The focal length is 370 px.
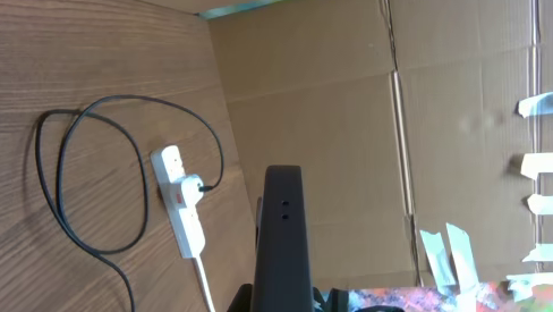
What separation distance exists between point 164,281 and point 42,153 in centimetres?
29.4

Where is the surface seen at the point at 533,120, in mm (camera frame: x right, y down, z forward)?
(615, -84, 866)

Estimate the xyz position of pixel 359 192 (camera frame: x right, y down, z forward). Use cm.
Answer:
(22.6, 9.9, 99.3)

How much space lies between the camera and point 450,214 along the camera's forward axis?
0.961m

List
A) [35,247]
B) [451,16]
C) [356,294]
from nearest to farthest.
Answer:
1. [35,247]
2. [451,16]
3. [356,294]

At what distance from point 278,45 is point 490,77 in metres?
0.514

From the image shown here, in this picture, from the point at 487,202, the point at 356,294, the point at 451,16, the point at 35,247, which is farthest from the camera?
the point at 356,294

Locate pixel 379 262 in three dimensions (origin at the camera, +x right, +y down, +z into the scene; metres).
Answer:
(0.295, 0.306, 1.039)

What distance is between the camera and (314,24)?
2.973ft

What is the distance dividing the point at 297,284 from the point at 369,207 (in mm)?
960

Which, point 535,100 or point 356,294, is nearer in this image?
point 535,100

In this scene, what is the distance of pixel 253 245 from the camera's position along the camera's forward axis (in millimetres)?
1041

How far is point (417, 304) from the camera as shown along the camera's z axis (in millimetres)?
1052

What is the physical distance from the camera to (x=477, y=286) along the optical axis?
1.001m

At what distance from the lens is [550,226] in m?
0.919

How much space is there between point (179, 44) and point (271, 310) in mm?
803

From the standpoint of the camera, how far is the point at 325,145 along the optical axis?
3.207 feet

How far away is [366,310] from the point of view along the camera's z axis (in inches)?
11.32

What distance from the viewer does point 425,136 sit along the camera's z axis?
921 millimetres

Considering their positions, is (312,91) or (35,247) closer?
(35,247)

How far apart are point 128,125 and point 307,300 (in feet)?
1.891

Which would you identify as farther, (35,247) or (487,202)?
(487,202)

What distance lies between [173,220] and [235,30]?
0.529 metres
